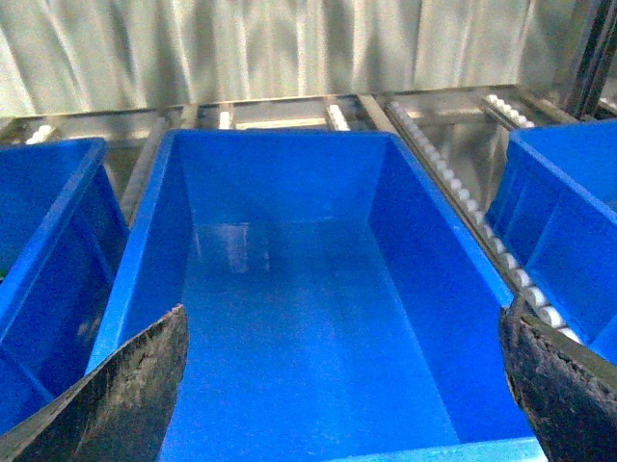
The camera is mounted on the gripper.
Prompt: The point at (290, 285) — depth?
Response: Roughly 57.5 cm.

Prompt: From where the camera sits, does the point at (399, 348) lie nearer than the point at (451, 434)?
Response: Nope.

Prompt: How far does the point at (524, 225) lie from the point of view of this shot?
Response: Roughly 60.2 cm.

